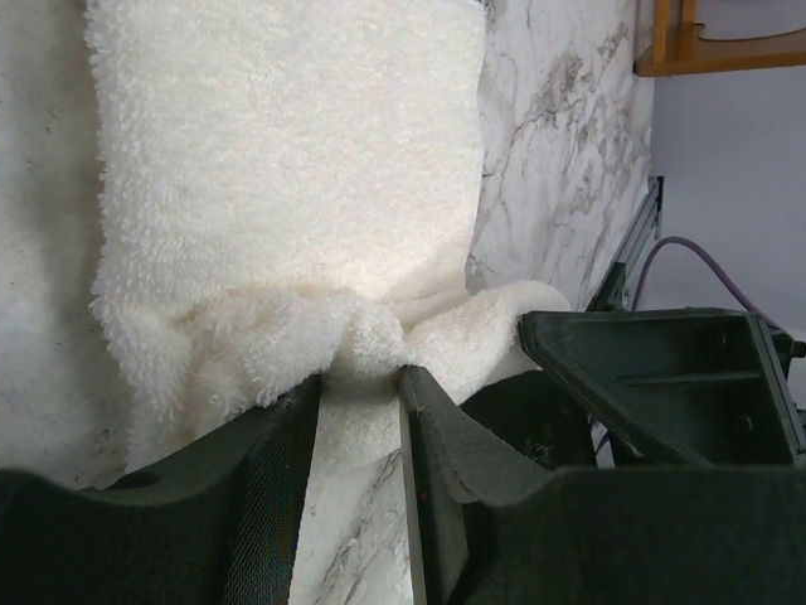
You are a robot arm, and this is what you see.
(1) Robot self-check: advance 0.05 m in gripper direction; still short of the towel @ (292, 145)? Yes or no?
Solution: no
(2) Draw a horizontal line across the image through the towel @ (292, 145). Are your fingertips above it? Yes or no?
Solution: no
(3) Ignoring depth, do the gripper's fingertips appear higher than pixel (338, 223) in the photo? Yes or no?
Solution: no
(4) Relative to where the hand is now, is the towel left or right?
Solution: left
